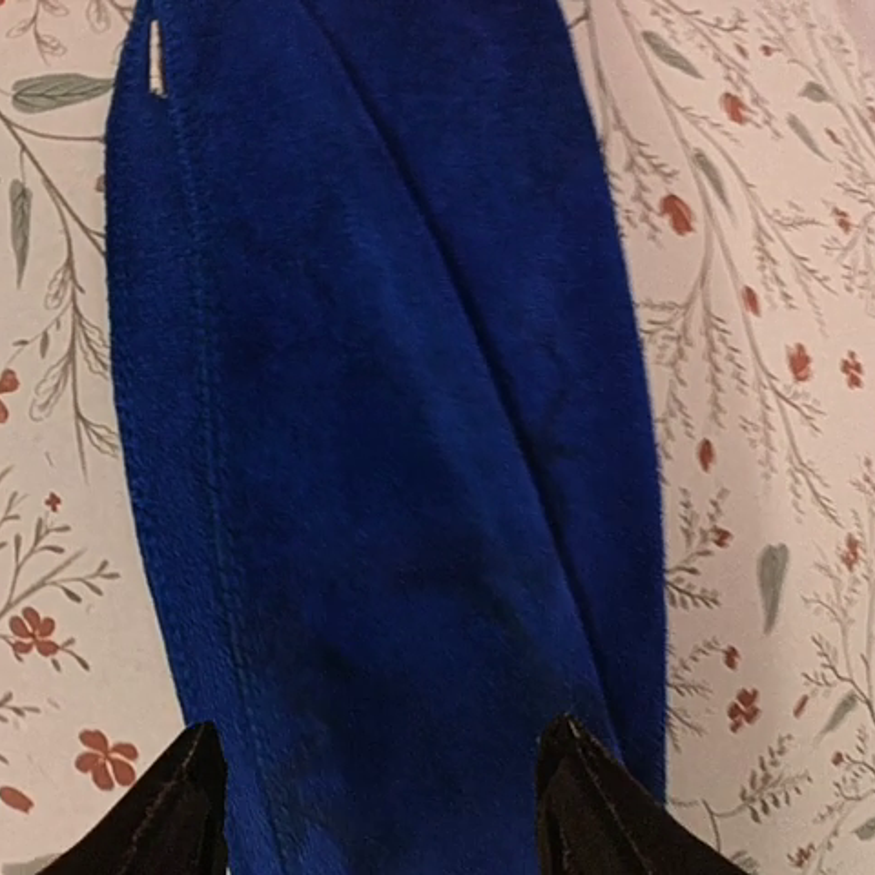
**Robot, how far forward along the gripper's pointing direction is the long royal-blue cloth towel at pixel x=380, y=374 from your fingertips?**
0.076 metres

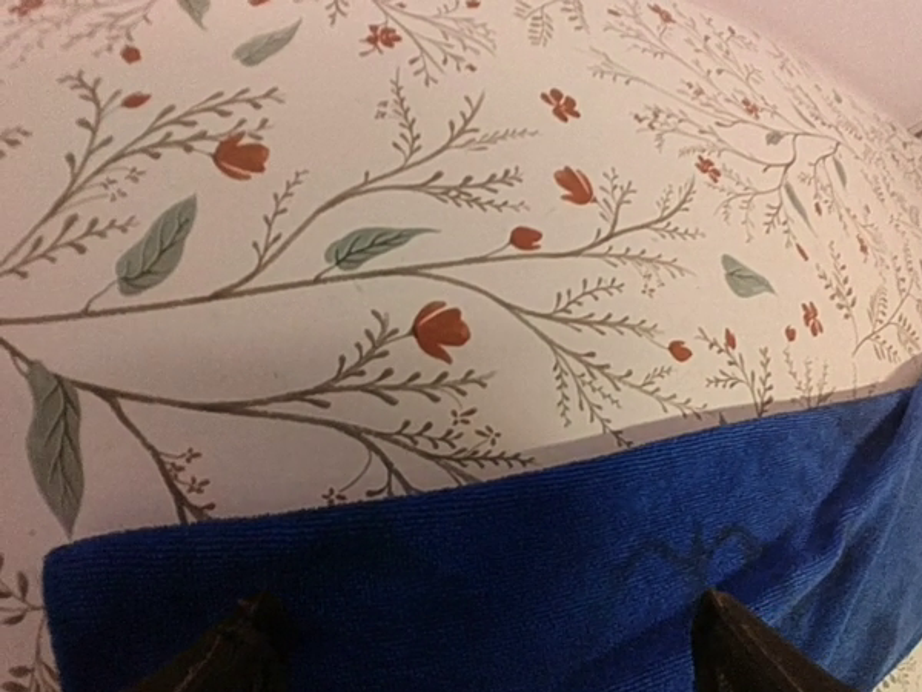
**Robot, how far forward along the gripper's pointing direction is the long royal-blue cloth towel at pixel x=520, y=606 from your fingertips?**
0.015 metres

